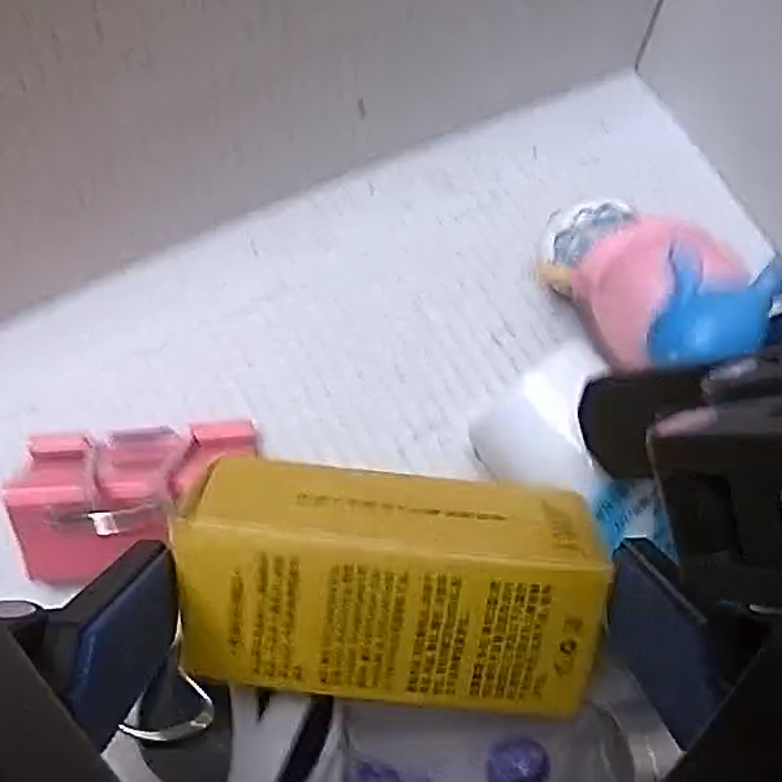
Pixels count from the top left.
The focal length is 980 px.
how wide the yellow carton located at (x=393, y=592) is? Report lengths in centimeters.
Approximately 3.6 cm.
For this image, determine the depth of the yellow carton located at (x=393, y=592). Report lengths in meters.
Approximately 0.134 m.
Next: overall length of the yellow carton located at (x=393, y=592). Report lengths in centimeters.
Approximately 6.3 cm.
